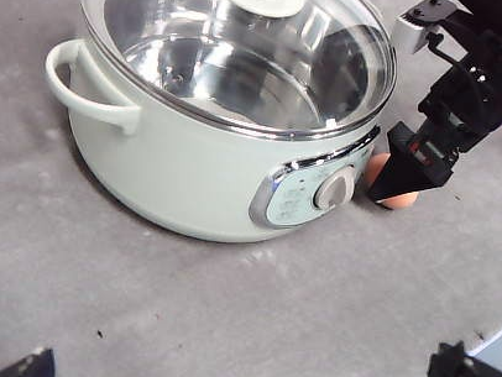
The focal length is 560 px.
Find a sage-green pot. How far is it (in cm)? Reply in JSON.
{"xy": [213, 140], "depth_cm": 35.8}
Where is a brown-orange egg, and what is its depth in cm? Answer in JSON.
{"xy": [398, 200], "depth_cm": 52.7}
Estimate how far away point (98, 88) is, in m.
0.372
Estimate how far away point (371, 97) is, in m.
0.421
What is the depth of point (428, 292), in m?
0.498
